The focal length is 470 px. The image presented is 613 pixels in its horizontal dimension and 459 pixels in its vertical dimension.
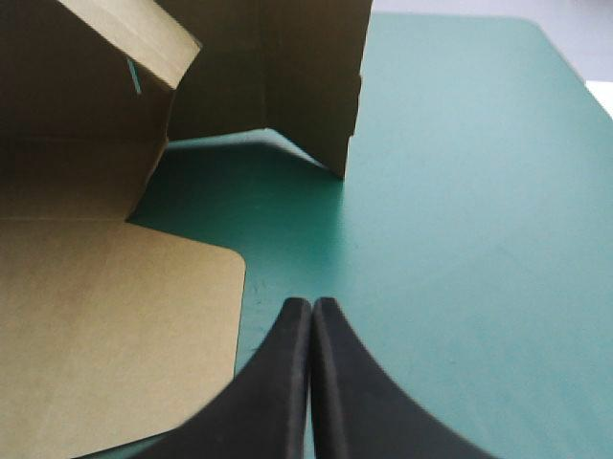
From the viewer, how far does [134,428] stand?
25.3cm

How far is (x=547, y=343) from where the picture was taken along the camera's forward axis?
30.4 centimetres

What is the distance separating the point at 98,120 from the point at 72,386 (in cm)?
22.5

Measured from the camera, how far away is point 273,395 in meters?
0.076

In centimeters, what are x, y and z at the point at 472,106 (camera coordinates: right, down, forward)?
(17.9, -10.8, 50.9)

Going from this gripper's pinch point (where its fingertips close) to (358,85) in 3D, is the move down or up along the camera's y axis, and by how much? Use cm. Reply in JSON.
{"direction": "up", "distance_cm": 11.6}

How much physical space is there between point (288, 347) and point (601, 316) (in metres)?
0.308

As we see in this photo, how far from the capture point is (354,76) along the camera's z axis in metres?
0.326

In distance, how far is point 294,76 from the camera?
36.7 cm

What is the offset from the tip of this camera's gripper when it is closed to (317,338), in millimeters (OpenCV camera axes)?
(1, -5, -25)

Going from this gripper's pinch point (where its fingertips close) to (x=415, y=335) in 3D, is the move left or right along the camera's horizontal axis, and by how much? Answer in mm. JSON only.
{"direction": "right", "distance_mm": 69}

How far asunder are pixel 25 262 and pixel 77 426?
0.425 feet

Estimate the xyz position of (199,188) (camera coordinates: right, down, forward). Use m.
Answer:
(-0.087, -0.015, 0.390)

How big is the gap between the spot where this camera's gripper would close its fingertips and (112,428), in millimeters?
187

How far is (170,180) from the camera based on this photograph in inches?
15.60

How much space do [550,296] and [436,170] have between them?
144mm

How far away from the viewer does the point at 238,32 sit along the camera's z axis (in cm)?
35.3

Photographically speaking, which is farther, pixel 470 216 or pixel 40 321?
pixel 470 216

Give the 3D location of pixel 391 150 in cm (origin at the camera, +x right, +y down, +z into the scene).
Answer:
(8.1, -5.3, 44.4)

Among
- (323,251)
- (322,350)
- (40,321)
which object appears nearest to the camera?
(322,350)

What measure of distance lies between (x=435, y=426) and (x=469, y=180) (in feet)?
1.230

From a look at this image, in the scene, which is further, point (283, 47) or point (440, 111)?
point (440, 111)

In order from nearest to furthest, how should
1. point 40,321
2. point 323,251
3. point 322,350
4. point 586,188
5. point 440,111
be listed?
point 322,350 → point 40,321 → point 323,251 → point 586,188 → point 440,111

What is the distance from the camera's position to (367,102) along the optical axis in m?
0.504

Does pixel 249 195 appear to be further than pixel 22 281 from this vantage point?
Yes

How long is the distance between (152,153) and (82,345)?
0.609 ft

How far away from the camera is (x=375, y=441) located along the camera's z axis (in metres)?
0.063
